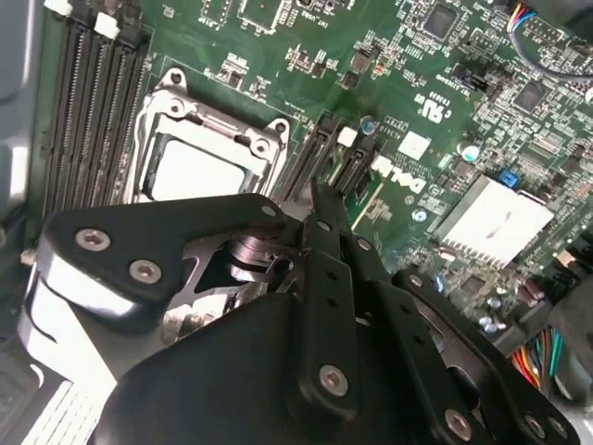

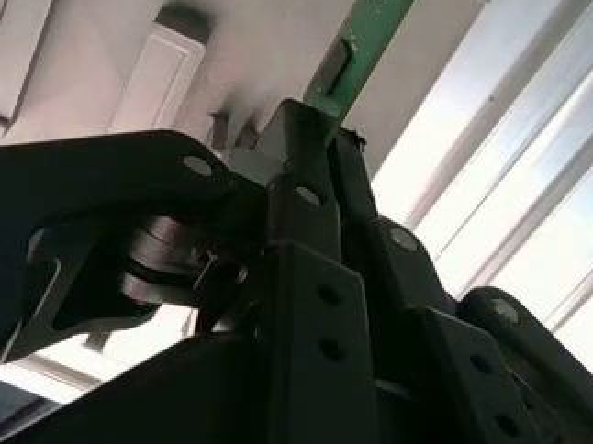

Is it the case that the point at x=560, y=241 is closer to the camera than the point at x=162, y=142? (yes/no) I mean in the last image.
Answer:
no
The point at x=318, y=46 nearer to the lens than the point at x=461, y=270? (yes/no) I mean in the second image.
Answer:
yes
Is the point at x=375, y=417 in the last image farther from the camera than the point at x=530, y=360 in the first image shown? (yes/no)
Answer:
no
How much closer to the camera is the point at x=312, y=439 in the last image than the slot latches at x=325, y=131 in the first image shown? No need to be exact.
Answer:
11 centimeters
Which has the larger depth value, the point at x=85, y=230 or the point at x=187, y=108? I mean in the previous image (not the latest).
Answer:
the point at x=187, y=108
